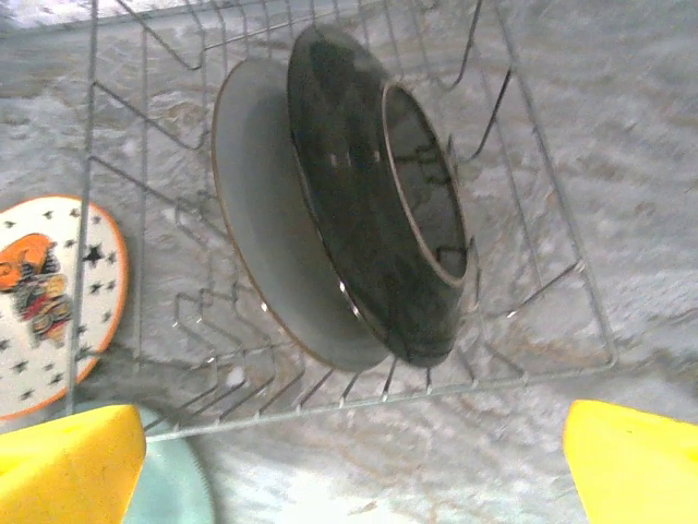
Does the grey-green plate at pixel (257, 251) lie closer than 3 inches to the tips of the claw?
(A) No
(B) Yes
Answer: A
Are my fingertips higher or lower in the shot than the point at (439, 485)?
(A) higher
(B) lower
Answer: A
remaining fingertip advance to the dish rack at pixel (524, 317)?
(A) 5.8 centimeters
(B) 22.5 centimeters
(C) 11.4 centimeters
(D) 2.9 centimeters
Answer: B
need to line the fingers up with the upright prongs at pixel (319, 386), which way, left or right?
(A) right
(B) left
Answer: B
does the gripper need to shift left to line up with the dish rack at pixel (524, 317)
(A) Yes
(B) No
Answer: B
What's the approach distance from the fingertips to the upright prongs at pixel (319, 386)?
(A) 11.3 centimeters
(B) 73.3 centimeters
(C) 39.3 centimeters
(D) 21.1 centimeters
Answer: D
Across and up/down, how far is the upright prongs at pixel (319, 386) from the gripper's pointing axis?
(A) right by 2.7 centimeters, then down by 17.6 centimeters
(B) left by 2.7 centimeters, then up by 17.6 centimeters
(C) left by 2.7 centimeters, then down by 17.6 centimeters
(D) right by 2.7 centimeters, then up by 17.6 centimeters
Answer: C
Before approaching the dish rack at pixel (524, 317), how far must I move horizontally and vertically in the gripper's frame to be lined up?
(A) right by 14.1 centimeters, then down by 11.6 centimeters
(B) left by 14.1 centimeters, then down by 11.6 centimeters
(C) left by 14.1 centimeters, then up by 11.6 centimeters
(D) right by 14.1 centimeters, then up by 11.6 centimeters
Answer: A
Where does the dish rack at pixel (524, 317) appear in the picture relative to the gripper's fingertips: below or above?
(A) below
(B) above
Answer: B
